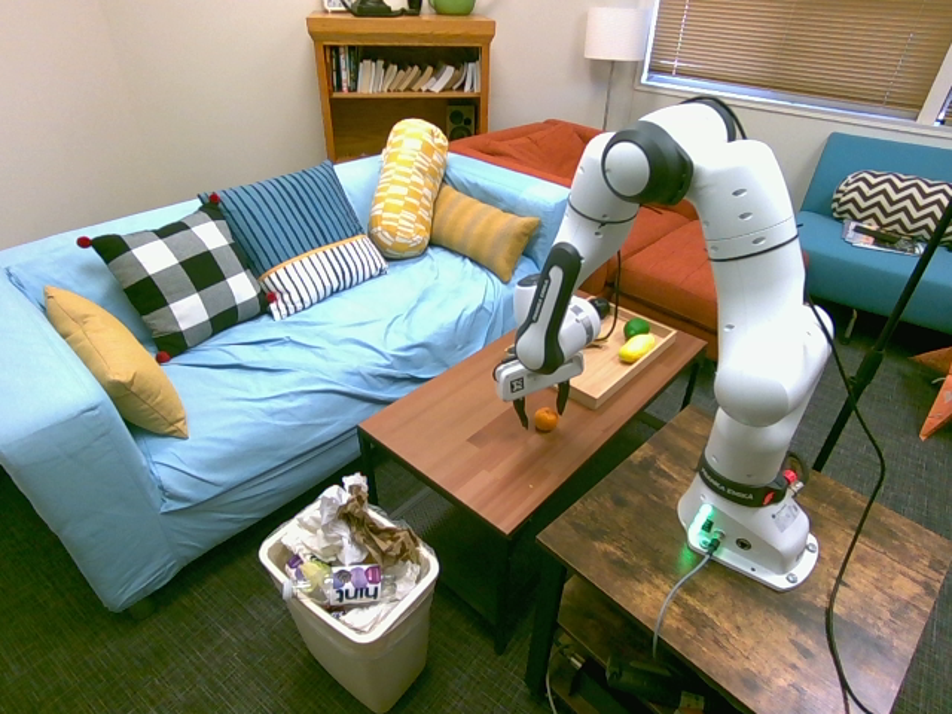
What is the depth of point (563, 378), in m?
1.25
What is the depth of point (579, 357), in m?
1.24
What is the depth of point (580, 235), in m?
0.92
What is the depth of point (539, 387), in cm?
123.8
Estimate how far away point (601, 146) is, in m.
0.85
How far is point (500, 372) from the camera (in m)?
1.20
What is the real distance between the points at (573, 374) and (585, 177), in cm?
48.4
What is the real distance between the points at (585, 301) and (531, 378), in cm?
21.3
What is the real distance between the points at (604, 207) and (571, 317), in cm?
23.2
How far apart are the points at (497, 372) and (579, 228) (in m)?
0.38
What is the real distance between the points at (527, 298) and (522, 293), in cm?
1.2
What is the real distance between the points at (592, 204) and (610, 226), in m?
0.04
